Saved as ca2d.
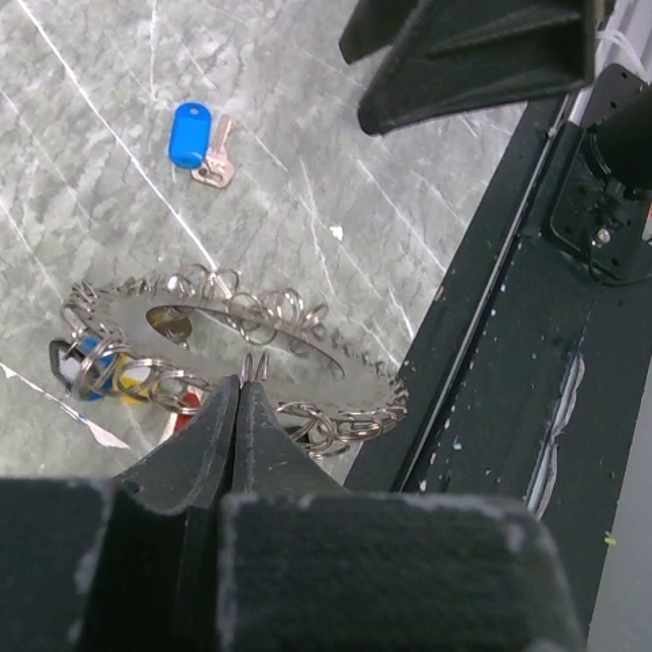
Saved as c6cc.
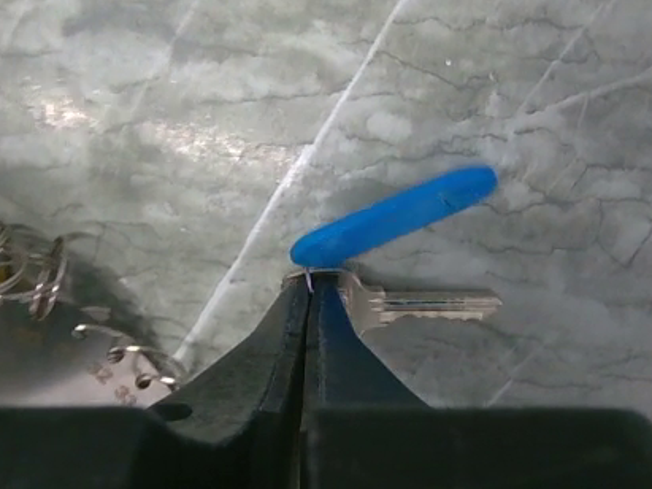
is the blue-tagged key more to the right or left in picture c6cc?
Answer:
right
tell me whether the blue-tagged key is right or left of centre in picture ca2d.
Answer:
left
